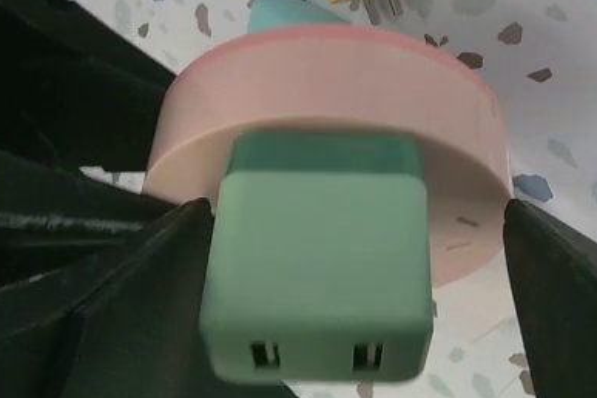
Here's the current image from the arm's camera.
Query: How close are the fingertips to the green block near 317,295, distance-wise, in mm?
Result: 47 millimeters
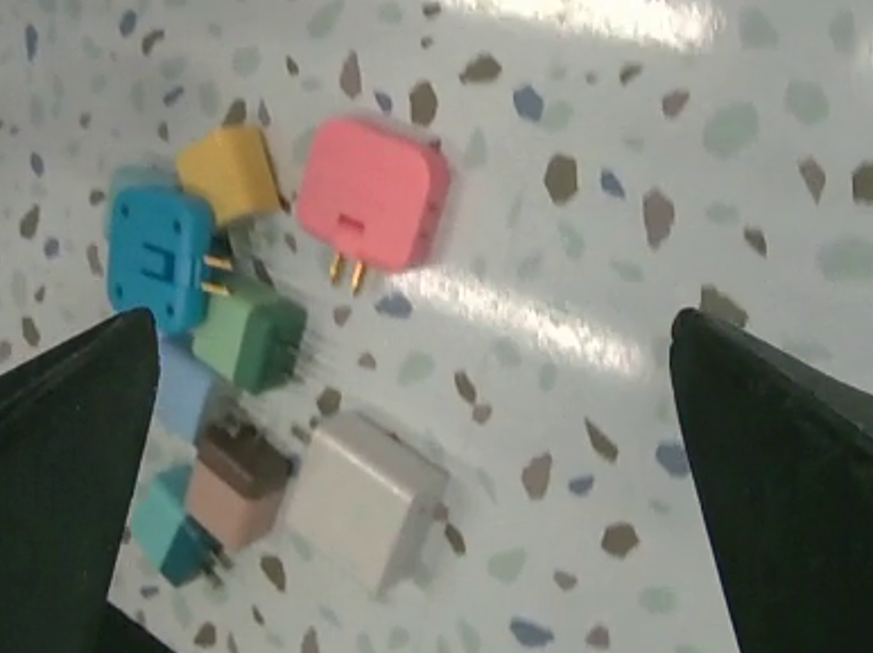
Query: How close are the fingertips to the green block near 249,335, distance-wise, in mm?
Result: 269 millimeters
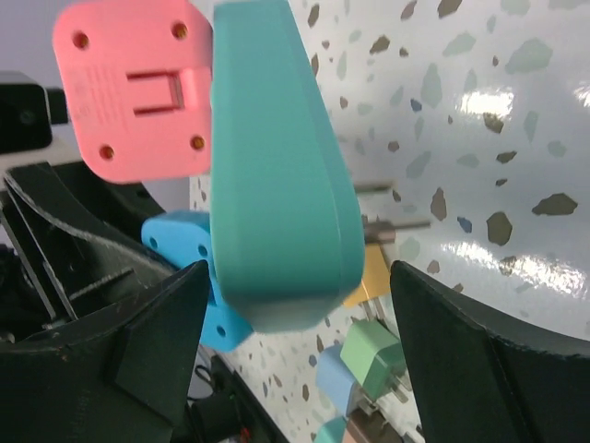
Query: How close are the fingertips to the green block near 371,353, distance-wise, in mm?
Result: 143 millimeters
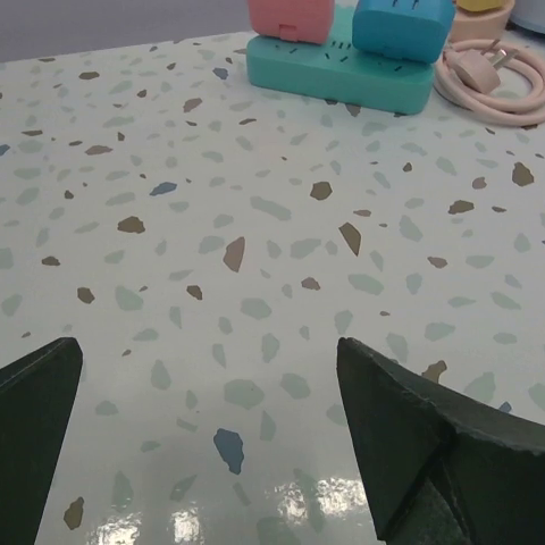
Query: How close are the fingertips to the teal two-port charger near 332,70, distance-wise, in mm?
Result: 283 millimeters
